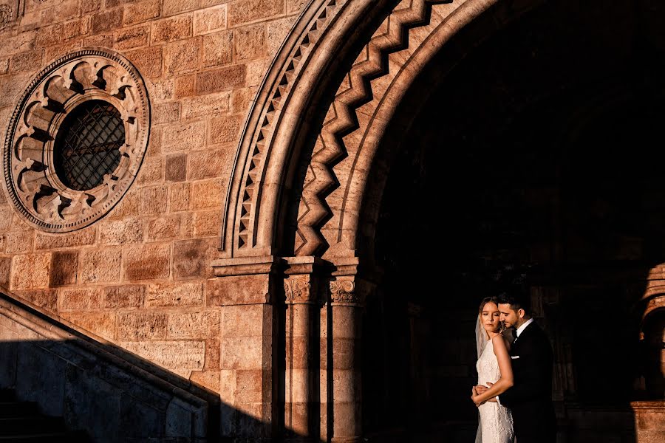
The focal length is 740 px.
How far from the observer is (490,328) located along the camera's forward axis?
4.46m

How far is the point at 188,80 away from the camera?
25.1ft

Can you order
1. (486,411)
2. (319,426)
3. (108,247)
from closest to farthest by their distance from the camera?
1. (486,411)
2. (319,426)
3. (108,247)

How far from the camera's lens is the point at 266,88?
7090 millimetres

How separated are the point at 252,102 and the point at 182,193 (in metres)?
1.16

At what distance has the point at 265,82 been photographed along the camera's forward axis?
711cm

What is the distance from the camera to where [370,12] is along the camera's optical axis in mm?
6863

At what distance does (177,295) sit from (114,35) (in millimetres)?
3104

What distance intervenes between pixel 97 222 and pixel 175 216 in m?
1.02

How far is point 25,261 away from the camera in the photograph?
8.13 metres

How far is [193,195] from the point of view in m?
7.34

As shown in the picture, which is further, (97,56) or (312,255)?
(97,56)

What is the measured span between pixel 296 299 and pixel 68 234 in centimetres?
292

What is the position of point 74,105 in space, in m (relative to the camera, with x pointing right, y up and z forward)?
(-3.00, 1.34, 8.55)

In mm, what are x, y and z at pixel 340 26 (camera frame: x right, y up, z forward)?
(79, 1822, 6852)

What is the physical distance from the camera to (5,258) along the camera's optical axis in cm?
827

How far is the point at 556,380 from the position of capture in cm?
827

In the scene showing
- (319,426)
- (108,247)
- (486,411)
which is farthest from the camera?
(108,247)

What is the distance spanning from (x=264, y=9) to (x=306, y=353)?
3.45 metres

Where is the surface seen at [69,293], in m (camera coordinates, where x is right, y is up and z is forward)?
(-2.79, -0.76, 7.80)

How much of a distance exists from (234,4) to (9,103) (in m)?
3.13

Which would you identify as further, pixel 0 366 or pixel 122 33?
pixel 122 33

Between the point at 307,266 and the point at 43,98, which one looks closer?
the point at 307,266
